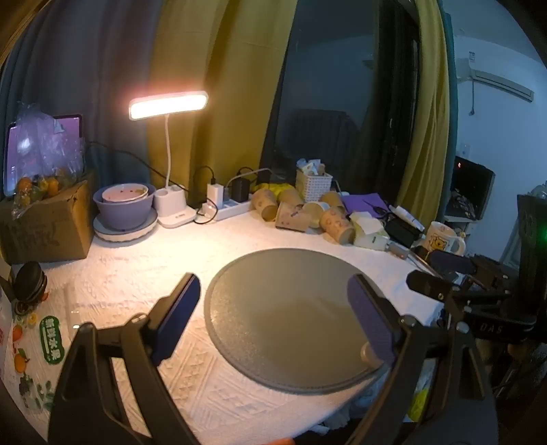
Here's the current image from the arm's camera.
depth from camera for the round grey mat @ (291, 318)
=> ~0.286 meters
Estimate how far from the lens the point at (238, 64) is.
=> ~0.432 meters
Say the depth of the point at (435, 199).
=> ~0.969 meters
How distant is the round grey mat @ (291, 318) from the point at (317, 334)?
=> ~0.046 meters
